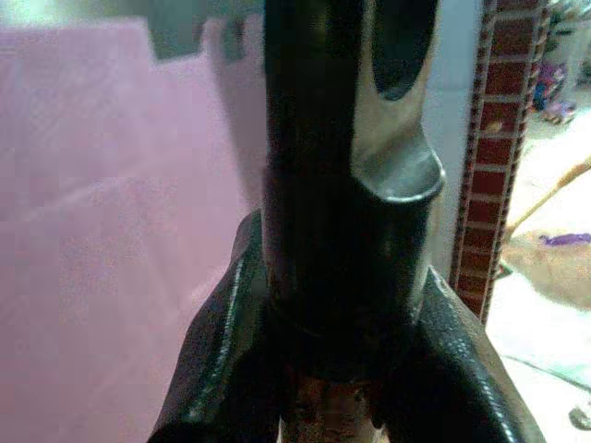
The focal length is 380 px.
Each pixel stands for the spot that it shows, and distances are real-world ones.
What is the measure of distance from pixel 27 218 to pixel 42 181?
0.030 meters

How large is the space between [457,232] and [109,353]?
531 millimetres

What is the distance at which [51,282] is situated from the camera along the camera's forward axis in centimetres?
29.7

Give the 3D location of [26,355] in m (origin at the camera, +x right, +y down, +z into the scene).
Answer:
(-0.209, 0.103, 0.286)

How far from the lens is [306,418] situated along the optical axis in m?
0.068

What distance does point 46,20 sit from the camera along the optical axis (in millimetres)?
278

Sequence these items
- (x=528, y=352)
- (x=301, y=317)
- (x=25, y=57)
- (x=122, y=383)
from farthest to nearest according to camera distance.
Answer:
(x=528, y=352) > (x=122, y=383) > (x=25, y=57) > (x=301, y=317)

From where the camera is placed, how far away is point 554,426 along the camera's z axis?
82.3 cm

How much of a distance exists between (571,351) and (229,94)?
104.8cm

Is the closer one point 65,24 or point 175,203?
point 65,24

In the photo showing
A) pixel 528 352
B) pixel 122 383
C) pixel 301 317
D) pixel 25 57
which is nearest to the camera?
pixel 301 317

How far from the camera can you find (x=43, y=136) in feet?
0.927

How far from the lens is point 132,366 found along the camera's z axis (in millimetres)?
377

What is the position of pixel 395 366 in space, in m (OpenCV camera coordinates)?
(0.016, 0.024, 0.061)

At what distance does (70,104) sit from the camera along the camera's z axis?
0.299 m

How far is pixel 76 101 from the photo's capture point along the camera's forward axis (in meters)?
0.303

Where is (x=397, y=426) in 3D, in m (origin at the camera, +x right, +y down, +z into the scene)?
(0.016, 0.033, 0.061)

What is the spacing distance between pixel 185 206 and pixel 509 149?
0.438 meters

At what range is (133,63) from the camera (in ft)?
1.145

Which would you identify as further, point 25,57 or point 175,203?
point 175,203

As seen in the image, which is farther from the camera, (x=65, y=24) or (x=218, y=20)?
(x=218, y=20)

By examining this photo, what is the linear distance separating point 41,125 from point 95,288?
0.143m

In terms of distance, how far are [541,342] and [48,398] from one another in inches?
43.62
